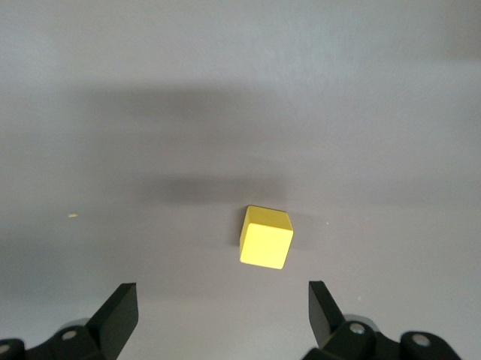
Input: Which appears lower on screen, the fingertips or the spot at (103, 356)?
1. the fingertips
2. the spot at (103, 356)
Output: 2
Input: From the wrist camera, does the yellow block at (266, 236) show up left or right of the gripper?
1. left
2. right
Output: 2
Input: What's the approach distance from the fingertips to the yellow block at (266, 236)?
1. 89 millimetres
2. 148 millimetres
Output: 2
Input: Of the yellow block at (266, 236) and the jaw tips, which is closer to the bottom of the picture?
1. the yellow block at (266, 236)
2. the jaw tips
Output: 2
